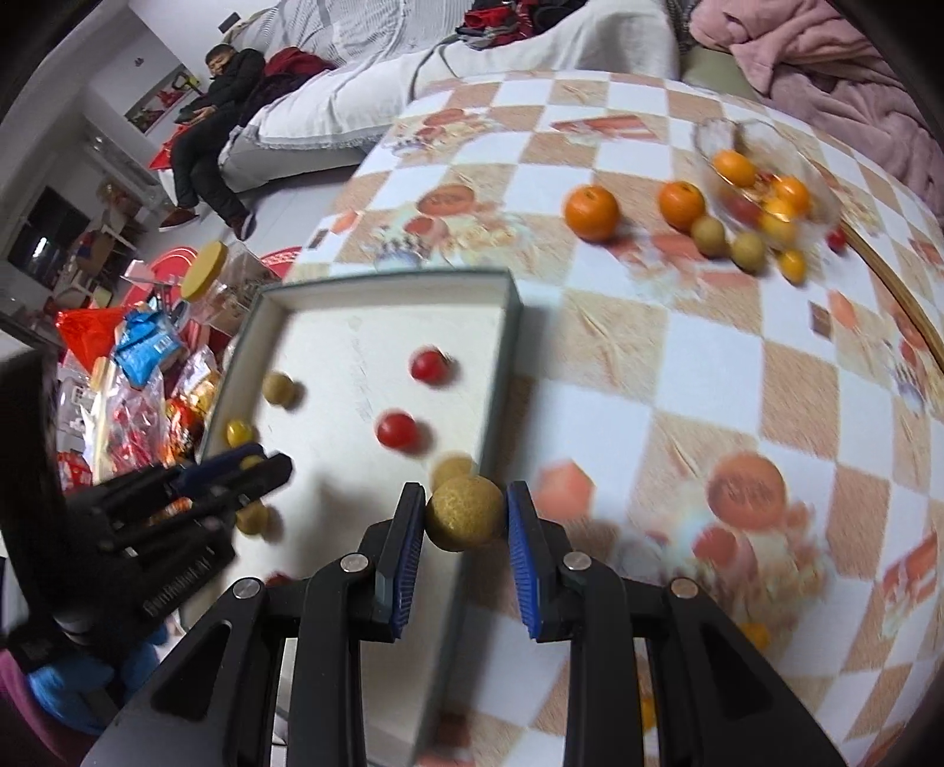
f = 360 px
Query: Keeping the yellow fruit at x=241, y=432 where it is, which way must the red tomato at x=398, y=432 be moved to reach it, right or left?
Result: Left
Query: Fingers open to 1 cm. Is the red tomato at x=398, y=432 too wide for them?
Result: Yes
